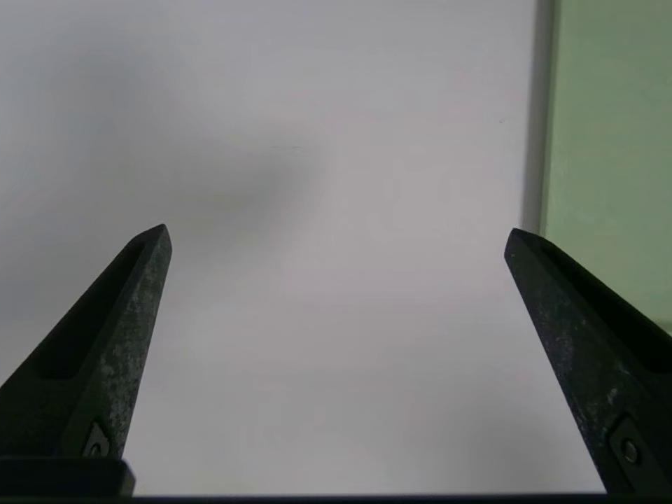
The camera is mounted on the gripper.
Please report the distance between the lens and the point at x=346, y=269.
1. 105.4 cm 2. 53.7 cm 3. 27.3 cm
3.

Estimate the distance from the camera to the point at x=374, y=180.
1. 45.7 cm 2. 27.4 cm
2.

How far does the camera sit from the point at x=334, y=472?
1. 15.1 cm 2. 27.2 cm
2.

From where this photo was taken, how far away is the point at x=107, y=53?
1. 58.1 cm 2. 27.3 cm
2.

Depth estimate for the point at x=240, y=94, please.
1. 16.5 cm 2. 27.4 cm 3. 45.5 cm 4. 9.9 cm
2.

